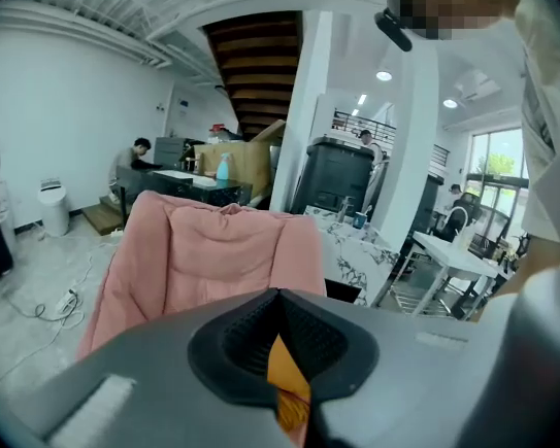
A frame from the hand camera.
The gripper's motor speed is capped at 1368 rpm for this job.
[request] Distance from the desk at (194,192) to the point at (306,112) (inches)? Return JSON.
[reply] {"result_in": 51.4}
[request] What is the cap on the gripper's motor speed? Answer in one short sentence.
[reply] The motor speed is capped at 1368 rpm.
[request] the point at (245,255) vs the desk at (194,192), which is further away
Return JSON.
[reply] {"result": "desk at (194,192)"}
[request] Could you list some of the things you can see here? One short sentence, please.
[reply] I can see a pink padded chair, a toilet, a spray bottle, a large dark bin, tables, a staircase and a few people.
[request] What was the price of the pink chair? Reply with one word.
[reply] Unknown
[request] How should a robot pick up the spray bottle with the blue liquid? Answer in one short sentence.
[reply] Grip it gently around the body, keep it upright, and avoid squeezing the trigger.
